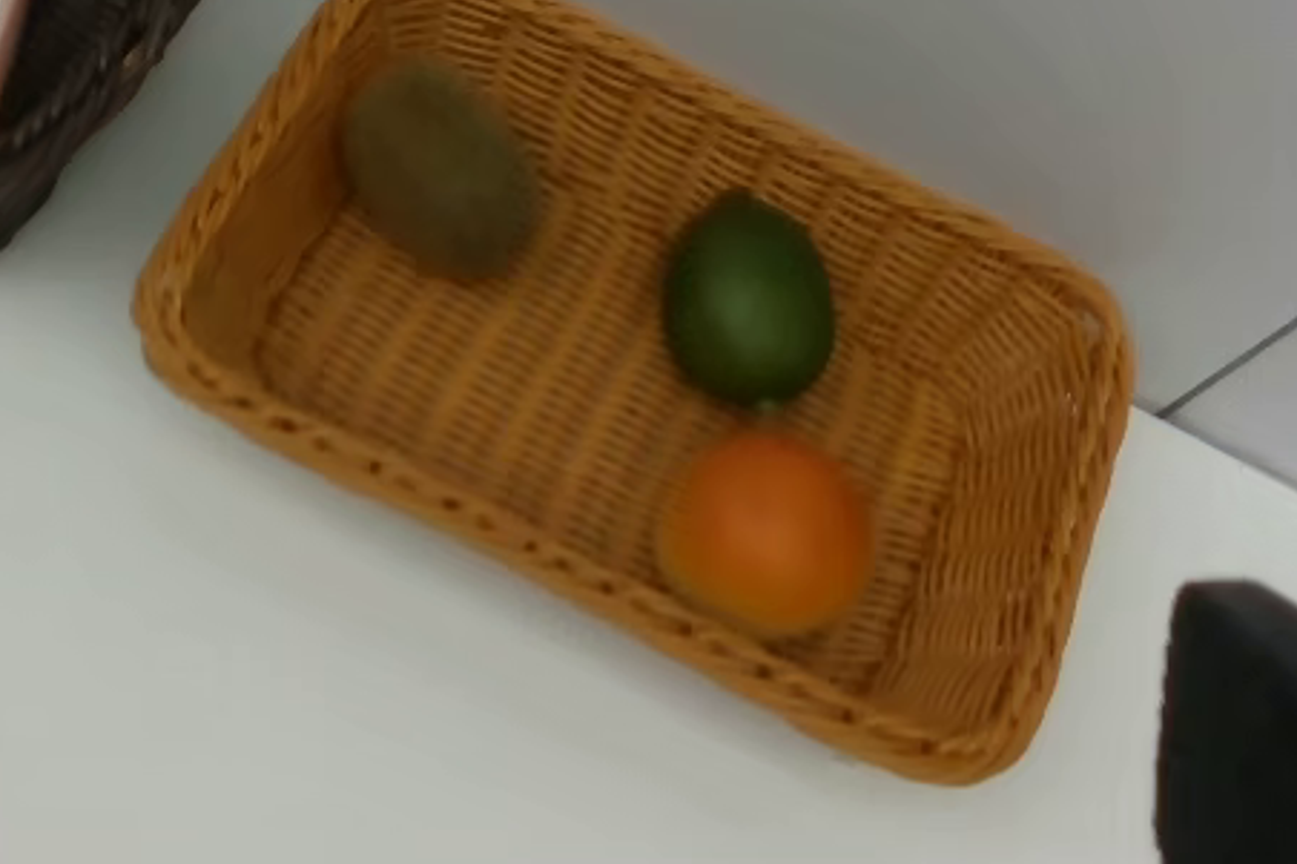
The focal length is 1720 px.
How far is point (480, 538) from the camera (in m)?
0.496
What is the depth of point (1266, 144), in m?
0.530
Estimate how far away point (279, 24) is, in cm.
66.8
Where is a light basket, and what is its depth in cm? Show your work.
Position in the image: (208, 236)
Edge pixels: (238, 125), (1083, 573)
Span in pixels = √((1083 − 238)² + (573 − 125)²) = 956 px
Actual span ≈ 29.9 cm
Depth = focal length × actual span / span in pixels = 1720 × 29.9 / 956 = 53.8 cm
